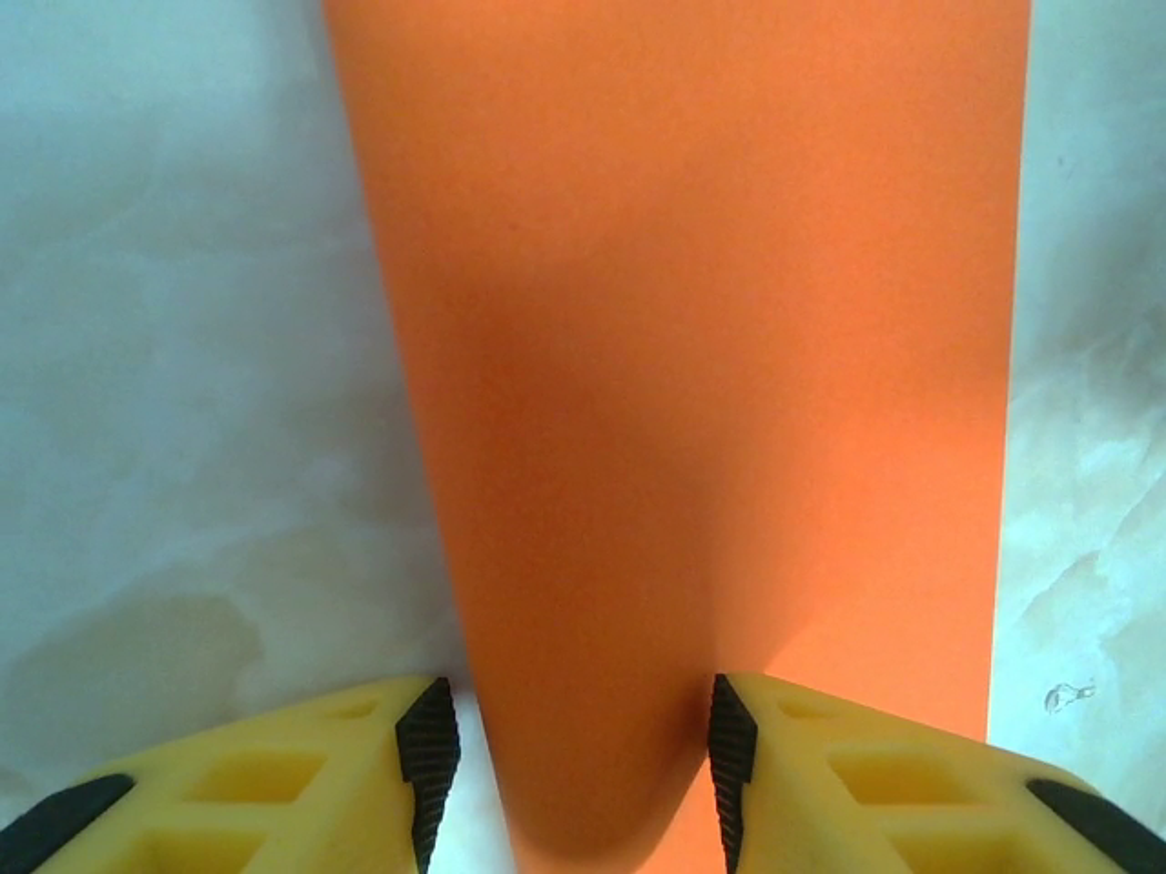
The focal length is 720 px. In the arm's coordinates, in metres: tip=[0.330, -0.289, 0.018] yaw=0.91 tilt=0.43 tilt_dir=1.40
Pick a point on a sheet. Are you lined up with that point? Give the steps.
Sheet: pixel (729, 365)
Going straight down, the gripper lands at: (577, 704)
Gap right in the picture: about 0.020 m
Gap up in the picture: about 0.044 m
Picture right, in the arm's axes = (cos(yaw), sin(yaw)) = (cos(0.91), sin(0.91)) = (0.614, 0.790)
Picture up, in the arm's axes = (-sin(yaw), cos(yaw)) = (-0.790, 0.614)
Move = gap right * picture right + gap up * picture up = 0.020 * (0.614, 0.790) + 0.044 * (-0.790, 0.614) = (-0.022, 0.043) m
Target = tip + move = (0.330, -0.289) + (-0.022, 0.043) = (0.308, -0.246) m
Distance to move = sqrt((-0.022)^2 + 0.043^2) = 0.048 m
Lined up (within 0.02 m)? 0.048 >= 0.02, so no
